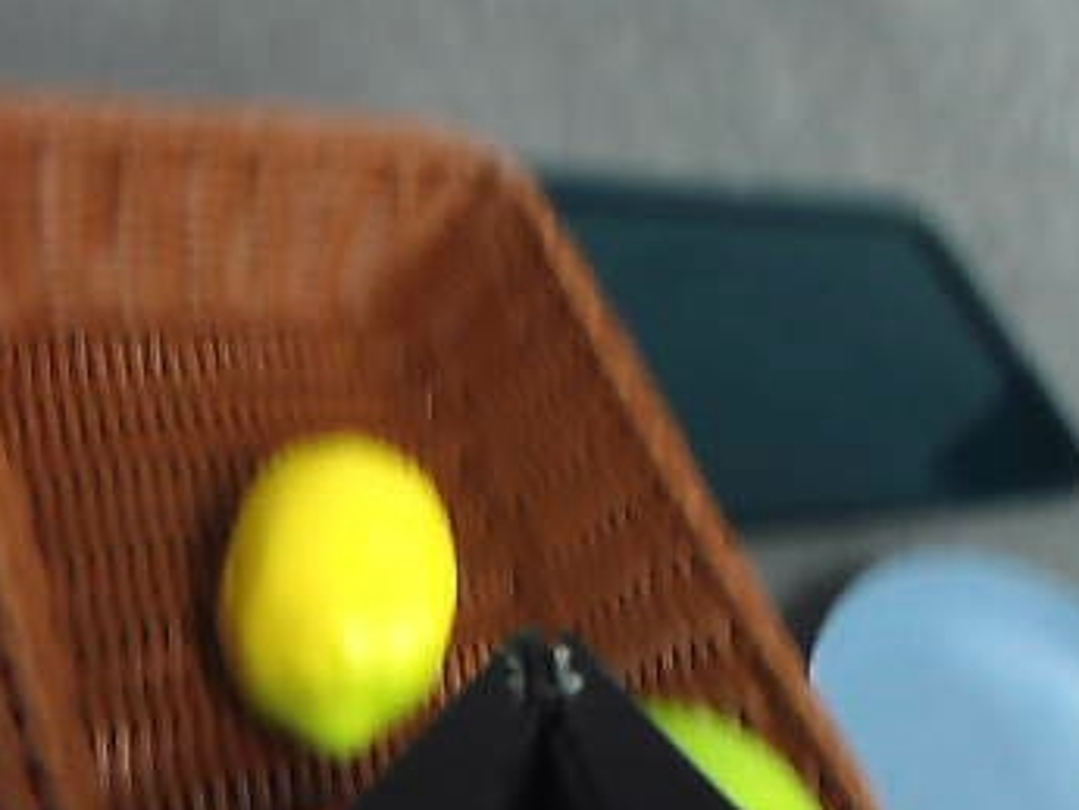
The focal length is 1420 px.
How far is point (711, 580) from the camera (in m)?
0.37
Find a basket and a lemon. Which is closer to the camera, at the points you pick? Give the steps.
Basket: pixel (126, 298), depth ≈ 39.8 cm
Lemon: pixel (342, 551), depth ≈ 31.8 cm
Compare the depths: 31.8 < 39.8
Answer: lemon
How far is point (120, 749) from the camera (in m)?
0.32
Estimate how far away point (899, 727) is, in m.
0.46
